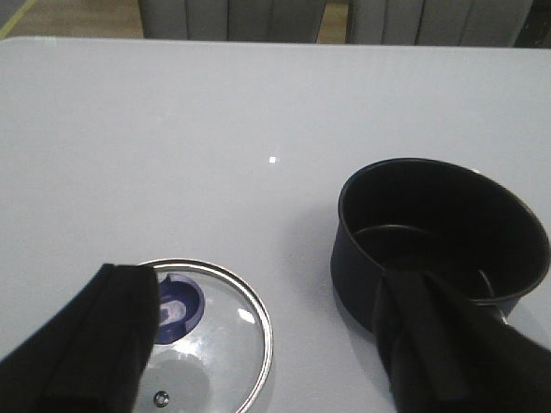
the spot at x=29, y=206 z-depth: 18.9 inches.
lens-to-spot at x=6, y=242 distance: 17.4 inches.
distance from the spot at x=111, y=239 to the spot at x=29, y=206: 4.1 inches.
closer to camera (the spot at x=175, y=35 vs the spot at x=27, y=135): The spot at x=27, y=135.
the spot at x=105, y=181 distance from viewpoint: 20.4 inches.
line length the spot at x=6, y=242 to the spot at x=105, y=181: 4.7 inches.
